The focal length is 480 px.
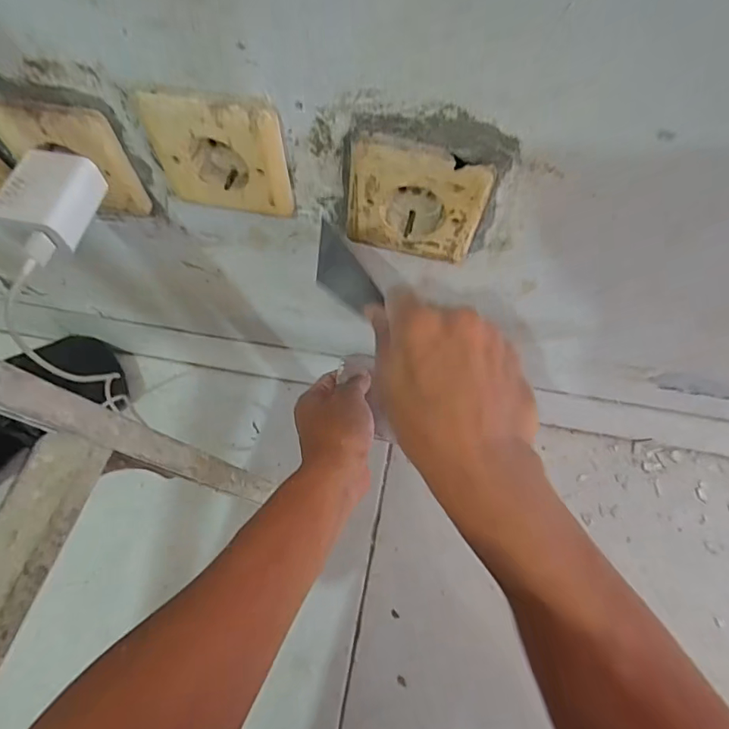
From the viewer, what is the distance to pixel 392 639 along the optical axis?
1.530 feet

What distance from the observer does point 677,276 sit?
1.047 ft

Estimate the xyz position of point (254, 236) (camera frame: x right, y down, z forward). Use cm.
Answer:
(-8.1, -9.5, 35.7)

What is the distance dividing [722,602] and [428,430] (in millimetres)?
440

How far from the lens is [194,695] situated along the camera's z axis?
0.785ft

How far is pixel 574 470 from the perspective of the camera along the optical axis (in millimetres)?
536

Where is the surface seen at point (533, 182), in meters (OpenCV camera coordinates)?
(0.093, -0.101, 0.267)

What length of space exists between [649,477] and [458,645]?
10.83 inches

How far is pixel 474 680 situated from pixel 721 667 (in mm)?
231

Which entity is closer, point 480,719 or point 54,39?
point 54,39

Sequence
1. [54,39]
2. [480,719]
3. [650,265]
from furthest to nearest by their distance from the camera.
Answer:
[480,719], [650,265], [54,39]

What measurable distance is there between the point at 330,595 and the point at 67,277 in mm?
404

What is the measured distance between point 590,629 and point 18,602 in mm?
282

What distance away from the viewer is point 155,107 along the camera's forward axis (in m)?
0.261

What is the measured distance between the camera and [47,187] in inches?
11.47

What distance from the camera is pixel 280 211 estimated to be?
0.312 meters

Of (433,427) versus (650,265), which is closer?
(433,427)

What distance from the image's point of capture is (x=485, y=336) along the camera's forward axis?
26.3cm

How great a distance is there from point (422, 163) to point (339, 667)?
44.4 centimetres

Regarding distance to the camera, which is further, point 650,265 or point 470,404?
point 650,265

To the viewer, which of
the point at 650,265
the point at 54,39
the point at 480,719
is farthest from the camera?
the point at 480,719

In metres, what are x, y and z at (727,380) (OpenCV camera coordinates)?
(0.309, 0.014, 0.412)

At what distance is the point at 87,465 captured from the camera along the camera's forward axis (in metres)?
0.279
